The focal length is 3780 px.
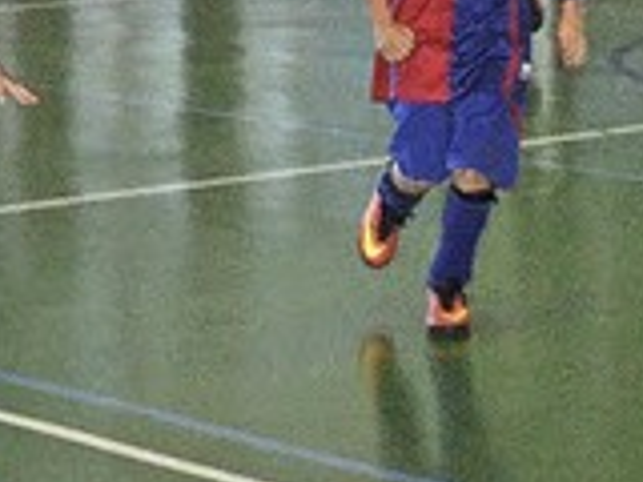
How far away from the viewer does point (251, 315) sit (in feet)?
37.2

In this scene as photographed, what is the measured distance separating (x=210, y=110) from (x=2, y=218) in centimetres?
271

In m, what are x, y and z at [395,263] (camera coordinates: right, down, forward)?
(0.24, 0.07, 12.19)

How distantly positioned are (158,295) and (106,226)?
1.28m

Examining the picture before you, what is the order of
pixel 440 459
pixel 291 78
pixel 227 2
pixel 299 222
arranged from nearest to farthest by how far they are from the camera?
pixel 440 459 → pixel 299 222 → pixel 291 78 → pixel 227 2

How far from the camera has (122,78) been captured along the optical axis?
1665 centimetres

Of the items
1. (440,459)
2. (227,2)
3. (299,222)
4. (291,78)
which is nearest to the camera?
(440,459)

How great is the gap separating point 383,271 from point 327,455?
100.0 inches

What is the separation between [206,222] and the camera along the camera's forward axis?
42.4 ft

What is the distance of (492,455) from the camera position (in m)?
9.54

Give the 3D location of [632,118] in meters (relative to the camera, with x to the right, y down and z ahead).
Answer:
(1.26, -0.50, 15.39)

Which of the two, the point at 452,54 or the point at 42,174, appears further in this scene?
the point at 42,174

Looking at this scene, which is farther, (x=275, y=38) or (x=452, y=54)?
(x=275, y=38)

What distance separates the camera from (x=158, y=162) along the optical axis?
14.3 metres

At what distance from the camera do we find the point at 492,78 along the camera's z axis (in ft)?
35.6

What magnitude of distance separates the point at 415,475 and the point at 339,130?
5.83 metres

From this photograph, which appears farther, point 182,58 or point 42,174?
point 182,58

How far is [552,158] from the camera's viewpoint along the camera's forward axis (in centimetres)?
1434

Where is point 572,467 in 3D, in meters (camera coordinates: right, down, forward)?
(0.62, 0.56, 9.42)

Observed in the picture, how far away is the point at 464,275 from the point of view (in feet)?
36.3

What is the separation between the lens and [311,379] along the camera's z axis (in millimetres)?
10448

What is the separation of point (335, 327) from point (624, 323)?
86 cm

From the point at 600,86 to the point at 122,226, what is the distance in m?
3.96
